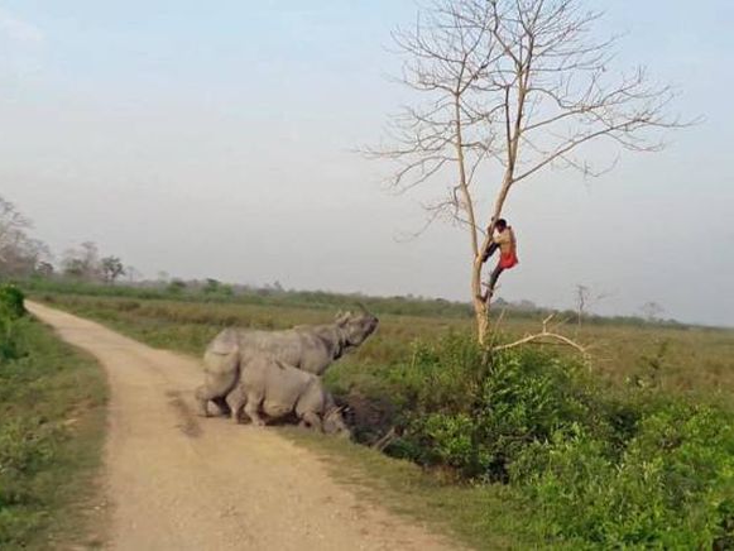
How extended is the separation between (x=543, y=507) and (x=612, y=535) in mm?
1001

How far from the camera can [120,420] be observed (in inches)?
480

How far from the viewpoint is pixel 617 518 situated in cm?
676

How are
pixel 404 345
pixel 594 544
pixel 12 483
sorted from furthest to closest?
pixel 404 345 > pixel 12 483 > pixel 594 544

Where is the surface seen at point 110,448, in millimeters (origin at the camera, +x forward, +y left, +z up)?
(10187, 2980, -2004)

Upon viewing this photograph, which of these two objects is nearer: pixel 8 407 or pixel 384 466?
pixel 384 466

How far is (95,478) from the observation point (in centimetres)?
862

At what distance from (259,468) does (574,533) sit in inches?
140

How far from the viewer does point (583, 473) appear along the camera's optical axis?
7920 mm

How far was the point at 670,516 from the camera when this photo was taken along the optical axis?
21.5 ft

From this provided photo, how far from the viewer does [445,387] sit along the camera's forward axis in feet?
34.4

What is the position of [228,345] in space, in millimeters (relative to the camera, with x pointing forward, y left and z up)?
(12074, 1911, -965)

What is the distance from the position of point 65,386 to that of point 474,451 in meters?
9.19

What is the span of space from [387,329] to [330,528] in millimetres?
27637

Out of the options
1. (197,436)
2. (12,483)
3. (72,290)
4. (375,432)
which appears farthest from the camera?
(72,290)

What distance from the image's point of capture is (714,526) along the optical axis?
6.32 m

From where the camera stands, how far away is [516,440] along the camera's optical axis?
33.0 ft

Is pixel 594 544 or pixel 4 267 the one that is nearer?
pixel 594 544

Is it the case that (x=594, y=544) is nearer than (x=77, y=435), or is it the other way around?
(x=594, y=544)

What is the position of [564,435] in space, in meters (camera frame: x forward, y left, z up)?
(9.68, -2.16, -1.76)

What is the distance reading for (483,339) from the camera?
34.6 ft

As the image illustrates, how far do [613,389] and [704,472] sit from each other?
15.3 ft

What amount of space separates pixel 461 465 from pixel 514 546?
329 centimetres
